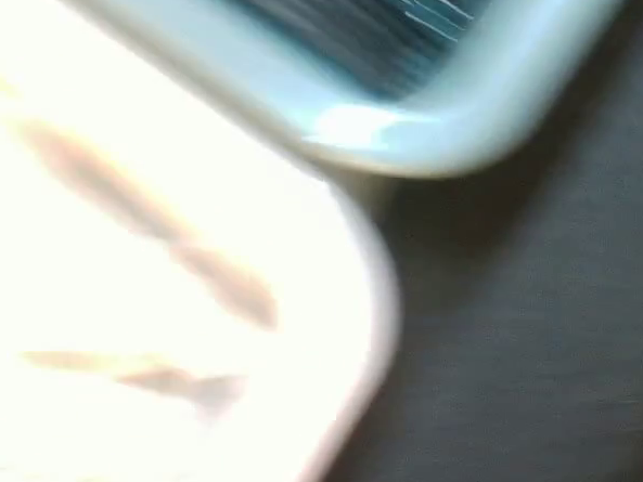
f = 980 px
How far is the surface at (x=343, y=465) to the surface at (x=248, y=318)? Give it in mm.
64
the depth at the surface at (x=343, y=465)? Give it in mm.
315
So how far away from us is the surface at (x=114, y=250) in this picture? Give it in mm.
282
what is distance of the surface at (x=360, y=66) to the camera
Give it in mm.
303
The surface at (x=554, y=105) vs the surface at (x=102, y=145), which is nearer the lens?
surface at (x=102, y=145)
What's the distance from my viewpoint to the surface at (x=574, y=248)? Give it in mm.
315
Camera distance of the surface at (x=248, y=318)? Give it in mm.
285
